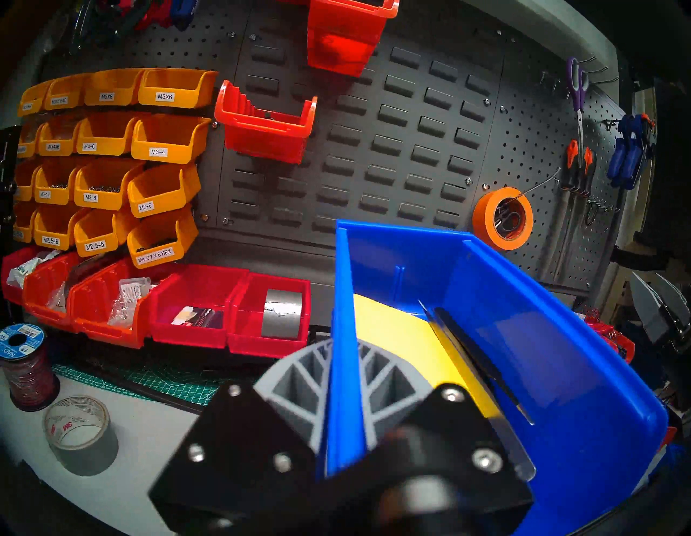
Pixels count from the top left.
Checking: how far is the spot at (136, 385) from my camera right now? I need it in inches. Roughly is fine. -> 13
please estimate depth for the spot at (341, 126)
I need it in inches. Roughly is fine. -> 16
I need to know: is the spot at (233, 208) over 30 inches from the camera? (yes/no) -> No.
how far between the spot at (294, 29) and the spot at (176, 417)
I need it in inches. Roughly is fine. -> 24
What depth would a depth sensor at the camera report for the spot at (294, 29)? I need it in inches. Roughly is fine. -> 14
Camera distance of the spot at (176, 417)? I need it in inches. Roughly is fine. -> 12
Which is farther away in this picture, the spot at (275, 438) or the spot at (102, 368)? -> spot at (102, 368)
